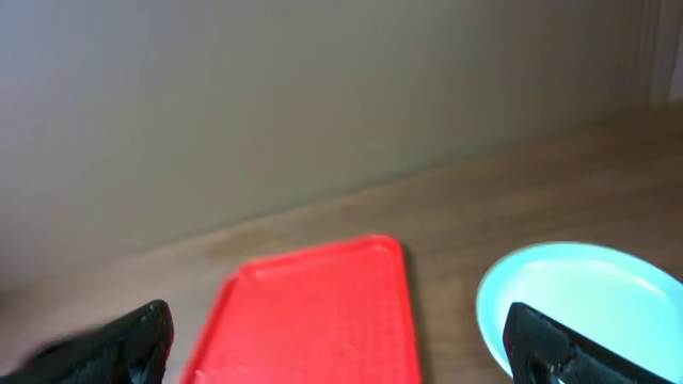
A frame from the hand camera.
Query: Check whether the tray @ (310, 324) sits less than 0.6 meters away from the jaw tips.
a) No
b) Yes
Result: b) Yes
